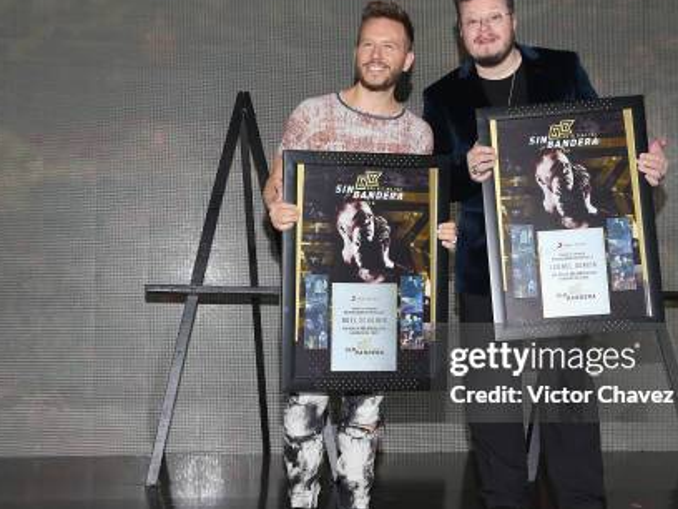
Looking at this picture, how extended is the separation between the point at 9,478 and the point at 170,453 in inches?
30.6

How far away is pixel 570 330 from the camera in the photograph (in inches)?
96.8

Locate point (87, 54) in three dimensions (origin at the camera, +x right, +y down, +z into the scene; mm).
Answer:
(-1092, -868, 4274)

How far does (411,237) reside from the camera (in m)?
2.56

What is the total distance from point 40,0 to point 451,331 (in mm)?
2490

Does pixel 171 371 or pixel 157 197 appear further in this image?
pixel 157 197

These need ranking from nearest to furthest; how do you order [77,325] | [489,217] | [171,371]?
1. [489,217]
2. [171,371]
3. [77,325]

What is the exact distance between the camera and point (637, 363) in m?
4.03

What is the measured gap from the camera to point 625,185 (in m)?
2.46

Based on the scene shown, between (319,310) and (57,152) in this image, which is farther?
(57,152)

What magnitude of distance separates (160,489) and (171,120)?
1676 mm

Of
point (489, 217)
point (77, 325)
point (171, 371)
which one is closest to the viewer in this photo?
point (489, 217)

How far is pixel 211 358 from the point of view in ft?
14.1

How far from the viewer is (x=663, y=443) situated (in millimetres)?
4418

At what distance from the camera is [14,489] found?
3.36 metres

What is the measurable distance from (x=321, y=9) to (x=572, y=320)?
94.5 inches

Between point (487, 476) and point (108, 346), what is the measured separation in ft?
7.01

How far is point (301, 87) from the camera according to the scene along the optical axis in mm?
4371

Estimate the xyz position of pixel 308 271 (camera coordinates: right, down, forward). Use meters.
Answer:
(-0.08, 0.04, 2.53)

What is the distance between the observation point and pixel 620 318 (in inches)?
96.4

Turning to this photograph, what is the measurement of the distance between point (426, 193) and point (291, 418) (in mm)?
691

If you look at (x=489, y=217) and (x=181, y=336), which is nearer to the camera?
(x=489, y=217)

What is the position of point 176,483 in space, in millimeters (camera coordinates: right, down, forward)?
(-576, 813, 3496)
